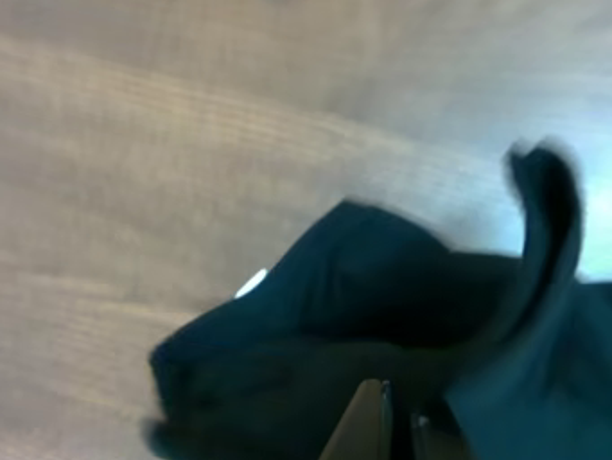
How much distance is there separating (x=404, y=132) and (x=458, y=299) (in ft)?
0.410

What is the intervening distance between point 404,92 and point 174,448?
295 mm

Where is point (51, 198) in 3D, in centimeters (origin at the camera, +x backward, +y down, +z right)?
(-47.5, -2.4, -18.9)

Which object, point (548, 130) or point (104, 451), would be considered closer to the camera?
point (548, 130)

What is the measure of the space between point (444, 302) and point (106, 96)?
0.300 m

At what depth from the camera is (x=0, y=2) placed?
506mm

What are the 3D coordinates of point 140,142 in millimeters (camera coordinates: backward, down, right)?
(-462, -66, -122)

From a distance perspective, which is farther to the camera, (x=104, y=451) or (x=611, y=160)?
(x=104, y=451)

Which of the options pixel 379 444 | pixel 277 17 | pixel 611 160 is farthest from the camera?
pixel 277 17

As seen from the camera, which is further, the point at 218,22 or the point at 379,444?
the point at 218,22

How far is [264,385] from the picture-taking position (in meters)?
0.397

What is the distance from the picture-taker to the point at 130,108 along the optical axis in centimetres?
46.7

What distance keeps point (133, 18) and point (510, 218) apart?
327mm

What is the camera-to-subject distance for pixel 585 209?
37.6 centimetres

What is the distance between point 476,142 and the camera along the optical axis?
1.312ft

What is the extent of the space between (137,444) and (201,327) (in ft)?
0.314

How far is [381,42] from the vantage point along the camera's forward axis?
1.393 ft

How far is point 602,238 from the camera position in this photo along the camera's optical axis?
0.372 meters

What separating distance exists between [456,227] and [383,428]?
0.336 m

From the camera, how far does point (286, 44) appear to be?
1.452 ft

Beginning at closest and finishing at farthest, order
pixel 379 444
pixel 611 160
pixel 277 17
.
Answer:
pixel 379 444, pixel 611 160, pixel 277 17

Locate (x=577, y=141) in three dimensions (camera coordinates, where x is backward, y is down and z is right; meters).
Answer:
(-0.382, -0.062, 0.189)

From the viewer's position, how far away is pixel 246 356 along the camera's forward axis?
40.4 cm
